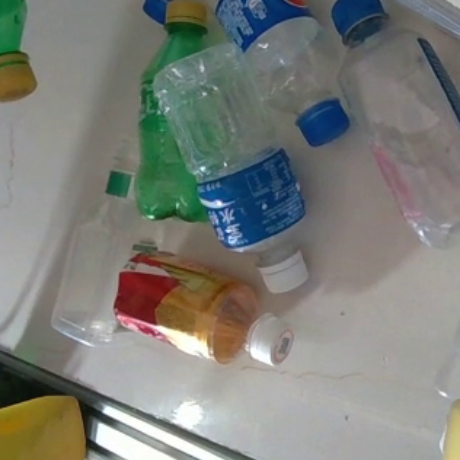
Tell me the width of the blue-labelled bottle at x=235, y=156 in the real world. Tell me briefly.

Measured across, the blue-labelled bottle at x=235, y=156 comes to 6.0 centimeters.

